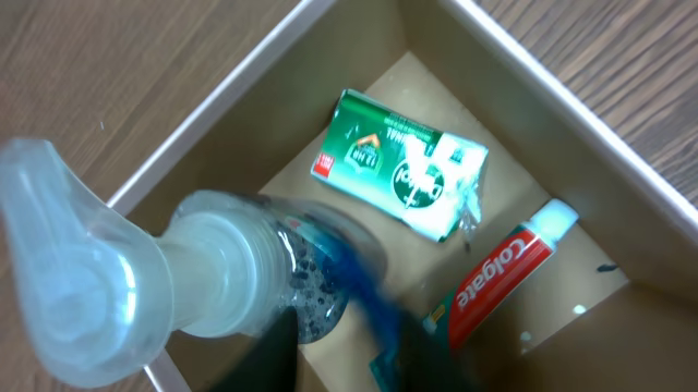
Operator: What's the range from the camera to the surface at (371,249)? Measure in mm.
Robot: 220 mm
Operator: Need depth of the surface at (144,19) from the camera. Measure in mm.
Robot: 284 mm
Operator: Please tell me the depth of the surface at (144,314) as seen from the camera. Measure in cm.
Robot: 7.6 cm
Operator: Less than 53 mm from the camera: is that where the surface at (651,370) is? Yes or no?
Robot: no
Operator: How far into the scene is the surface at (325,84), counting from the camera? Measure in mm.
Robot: 186 mm
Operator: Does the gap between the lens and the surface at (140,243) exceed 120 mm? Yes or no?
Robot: no
